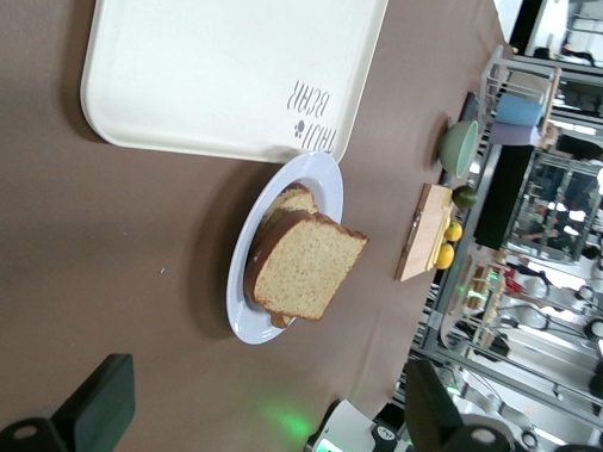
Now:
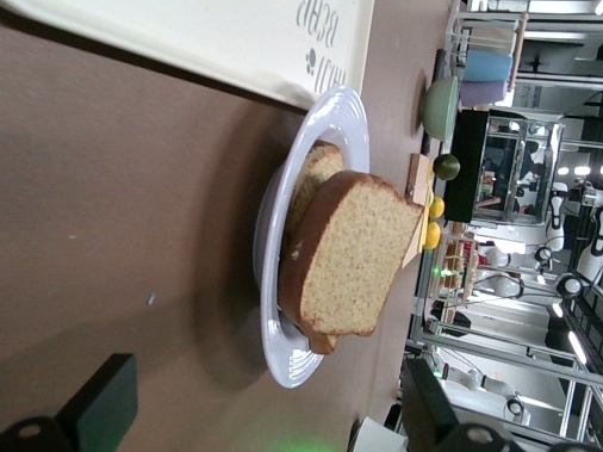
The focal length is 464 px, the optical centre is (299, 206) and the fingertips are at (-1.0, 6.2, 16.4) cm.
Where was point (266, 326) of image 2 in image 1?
[230, 300]
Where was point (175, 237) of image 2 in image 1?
[182, 238]
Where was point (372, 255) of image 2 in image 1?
[316, 267]
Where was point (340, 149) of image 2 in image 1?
[311, 191]
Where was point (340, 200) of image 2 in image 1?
[288, 230]
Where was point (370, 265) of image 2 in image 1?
[314, 273]
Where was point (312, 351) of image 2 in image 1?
[273, 324]
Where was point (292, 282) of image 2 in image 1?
[251, 275]
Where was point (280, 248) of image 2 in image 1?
[248, 253]
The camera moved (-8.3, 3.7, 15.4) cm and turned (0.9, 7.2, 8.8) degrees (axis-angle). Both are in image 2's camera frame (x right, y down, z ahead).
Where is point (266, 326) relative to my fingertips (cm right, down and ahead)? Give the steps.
Same point in image 1: (230, 300)
Lens distortion: small
Without the rotation = (230, 300) rotated by (-0.9, -7.2, -8.8) degrees = (185, 324)
Parallax in x = 185 − 266 = -81 px
Pixels from centre = 185 − 299 = -114 px
Depth = (focal length × move right − pixels from centre × move ahead) ÷ parallax = (464 × (-8.3) − (-114) × 15.4) ÷ (-81) = (-3851.2 − (-1755.6)) ÷ (-81) = -2095.6 ÷ (-81) = 25.9 cm
Right of the camera = (x − centre x) × depth ÷ focal length = (266 − 299) × 25.9 ÷ 464 = -1.8 cm
Down from the camera = (y − centre y) × depth ÷ focal length = (326 − 206) × 25.9 ÷ 464 = 6.7 cm
Offset = (right, down, depth) − fingertips = (-1.8, 6.7, 25.9) − (-1.0, 6.2, 16.4) = (-0.8, 0.5, 9.5) cm
Would closing now pinch that exact spot? no
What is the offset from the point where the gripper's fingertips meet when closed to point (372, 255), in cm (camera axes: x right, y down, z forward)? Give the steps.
Same point in image 1: (316, 267)
Lens distortion: small
Without the rotation = (316, 267) rotated by (-0.9, -7.2, -8.8) degrees = (268, 276)
Parallax in x = 268 − 372 = -104 px
Pixels from centre = 268 − 299 = -31 px
Depth = (focal length × move right − pixels from centre × move ahead) ÷ parallax = (464 × (-8.3) − (-31) × 15.4) ÷ (-104) = (-3851.2 − (-477.4)) ÷ (-104) = -3373.8 ÷ (-104) = 32.4 cm
Right of the camera = (x − centre x) × depth ÷ focal length = (372 − 299) × 32.4 ÷ 464 = 5.1 cm
Down from the camera = (y − centre y) × depth ÷ focal length = (255 − 206) × 32.4 ÷ 464 = 3.4 cm
Offset = (right, down, depth) − fingertips = (5.1, 3.4, 32.4) − (-1.0, 6.2, 16.4) = (6.1, -2.8, 16.0) cm
Would closing now pinch that exact spot? no
